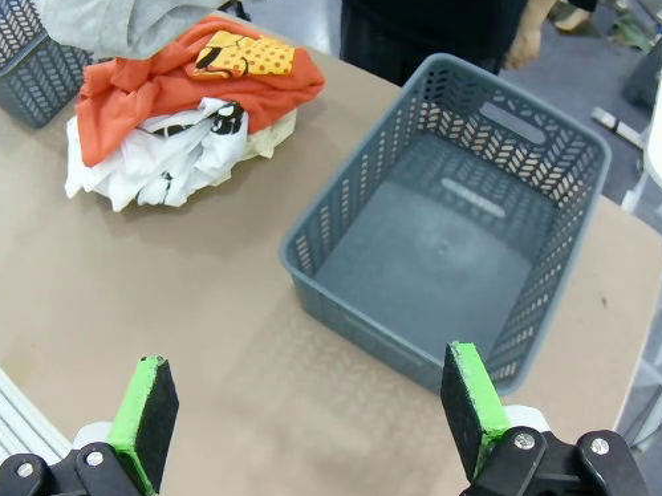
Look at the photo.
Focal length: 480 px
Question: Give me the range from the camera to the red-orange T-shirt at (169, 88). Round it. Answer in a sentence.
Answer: I'd say 48 centimeters.

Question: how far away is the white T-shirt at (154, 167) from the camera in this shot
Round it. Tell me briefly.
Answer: 47 centimeters or so.

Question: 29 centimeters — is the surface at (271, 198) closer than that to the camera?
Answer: no

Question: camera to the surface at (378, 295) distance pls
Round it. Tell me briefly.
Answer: Close to 50 centimeters.

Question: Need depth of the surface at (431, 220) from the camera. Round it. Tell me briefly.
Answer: 54 centimeters from the camera.

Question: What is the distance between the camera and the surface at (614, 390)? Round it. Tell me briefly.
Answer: Roughly 46 centimeters from the viewpoint.

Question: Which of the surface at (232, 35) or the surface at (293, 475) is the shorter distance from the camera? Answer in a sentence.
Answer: That would be the surface at (293, 475).

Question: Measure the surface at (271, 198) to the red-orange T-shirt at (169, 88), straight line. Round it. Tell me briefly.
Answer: Around 17 centimeters.

